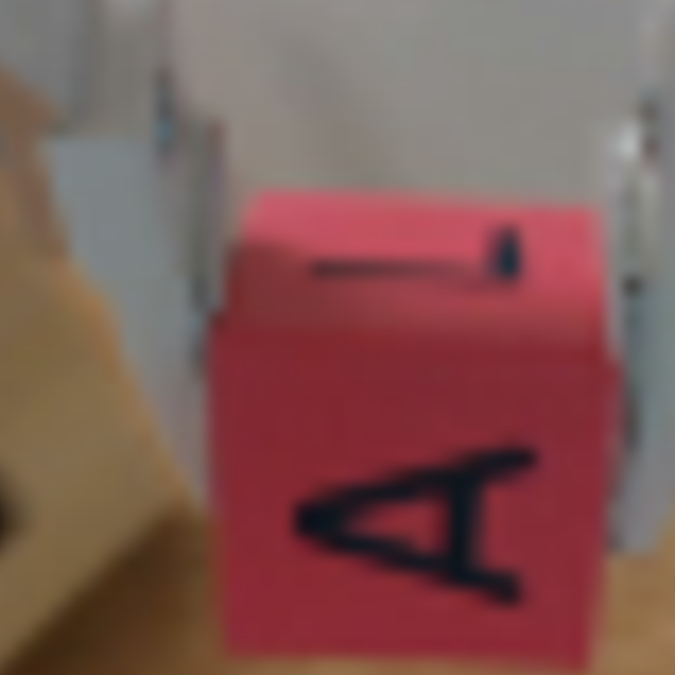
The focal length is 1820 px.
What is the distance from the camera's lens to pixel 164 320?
0.559ft

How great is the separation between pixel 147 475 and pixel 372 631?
31.6 centimetres

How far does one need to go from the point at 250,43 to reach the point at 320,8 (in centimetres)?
3.8

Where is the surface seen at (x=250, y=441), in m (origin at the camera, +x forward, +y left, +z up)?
(0.176, 0.008, -0.010)

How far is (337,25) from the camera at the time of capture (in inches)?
17.00

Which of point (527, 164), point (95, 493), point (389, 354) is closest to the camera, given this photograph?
point (389, 354)

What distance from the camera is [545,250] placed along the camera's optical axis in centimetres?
18.7

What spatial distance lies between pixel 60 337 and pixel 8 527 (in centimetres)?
9.9

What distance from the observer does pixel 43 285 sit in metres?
0.437

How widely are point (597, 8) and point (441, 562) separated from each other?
20.2 centimetres

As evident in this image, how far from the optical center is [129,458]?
490 millimetres

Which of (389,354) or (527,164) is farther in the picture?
(527,164)

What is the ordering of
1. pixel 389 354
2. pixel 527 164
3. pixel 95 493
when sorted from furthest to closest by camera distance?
pixel 95 493, pixel 527 164, pixel 389 354

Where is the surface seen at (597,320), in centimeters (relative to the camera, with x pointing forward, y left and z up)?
(17.3, -2.5, 0.2)

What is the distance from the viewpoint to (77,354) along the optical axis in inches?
17.99

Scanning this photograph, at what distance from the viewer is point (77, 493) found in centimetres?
48.2

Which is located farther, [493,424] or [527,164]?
[527,164]

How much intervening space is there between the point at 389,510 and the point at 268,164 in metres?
0.331

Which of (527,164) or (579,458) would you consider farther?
(527,164)

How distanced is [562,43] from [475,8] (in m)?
0.023

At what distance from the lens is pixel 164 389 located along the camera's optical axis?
0.585ft

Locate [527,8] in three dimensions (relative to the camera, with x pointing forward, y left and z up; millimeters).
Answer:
(377, -39, 68)

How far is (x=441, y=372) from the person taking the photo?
172 mm
